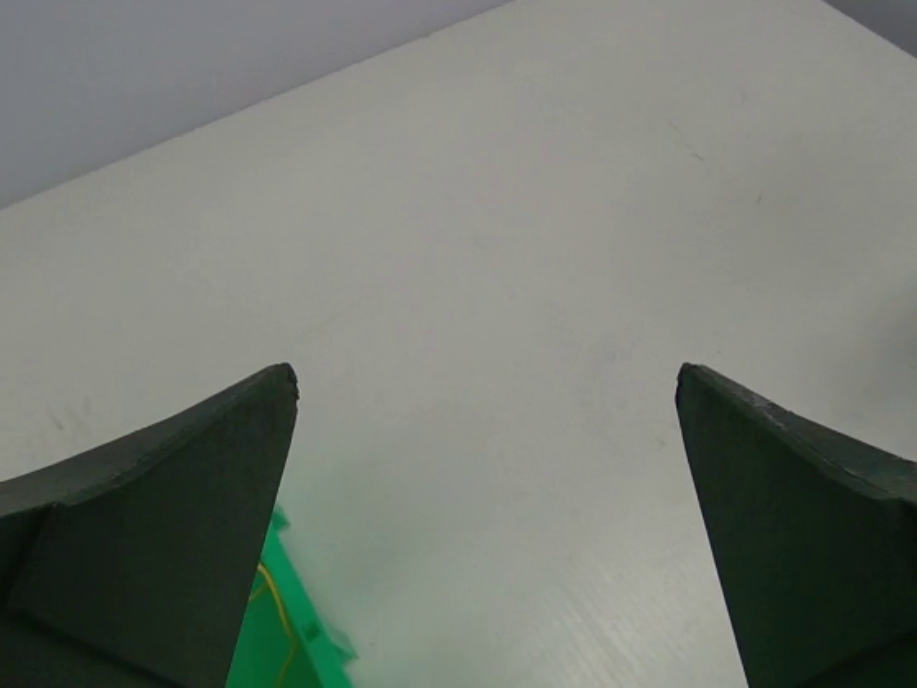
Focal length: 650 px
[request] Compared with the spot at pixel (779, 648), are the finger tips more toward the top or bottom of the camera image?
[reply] top
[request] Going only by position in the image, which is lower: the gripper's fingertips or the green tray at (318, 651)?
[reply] the green tray at (318, 651)
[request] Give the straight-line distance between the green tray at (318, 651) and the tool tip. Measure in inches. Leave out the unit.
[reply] 8.5
